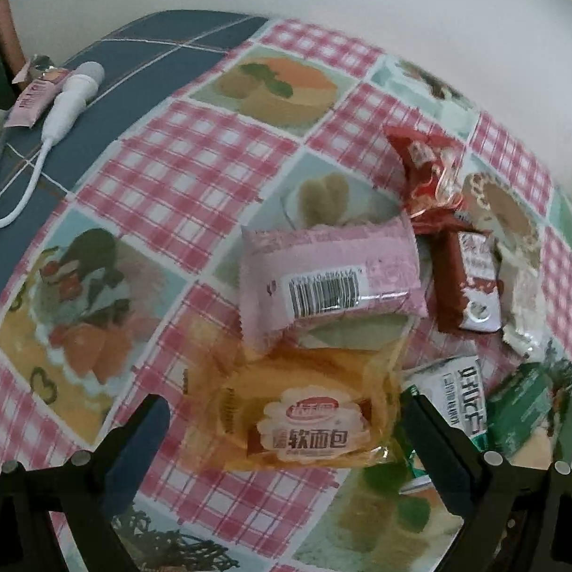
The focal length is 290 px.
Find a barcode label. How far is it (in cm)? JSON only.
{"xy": [315, 293], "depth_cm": 12.5}
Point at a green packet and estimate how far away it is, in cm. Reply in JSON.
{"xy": [519, 405], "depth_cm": 13.8}
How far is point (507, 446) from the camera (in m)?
0.131
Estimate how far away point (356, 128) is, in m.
0.196
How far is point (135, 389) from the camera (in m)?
0.139
